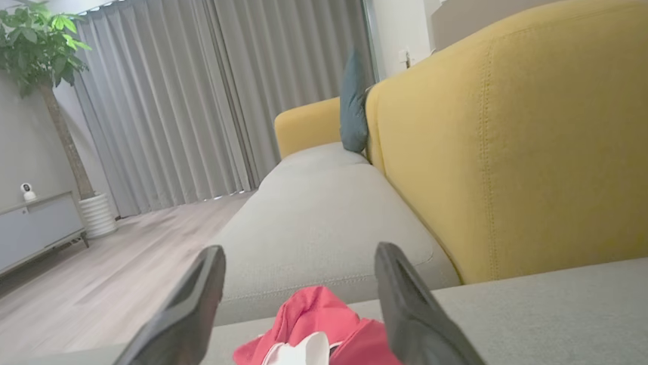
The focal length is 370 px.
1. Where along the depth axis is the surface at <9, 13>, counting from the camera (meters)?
3.131 m
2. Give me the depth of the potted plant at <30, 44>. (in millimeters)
2889 mm
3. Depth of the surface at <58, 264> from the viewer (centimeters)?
255.9 cm
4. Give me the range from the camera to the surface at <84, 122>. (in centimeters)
377.9 cm
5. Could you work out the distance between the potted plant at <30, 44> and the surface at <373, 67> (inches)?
115.1 in
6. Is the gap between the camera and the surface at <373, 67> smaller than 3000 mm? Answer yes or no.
No
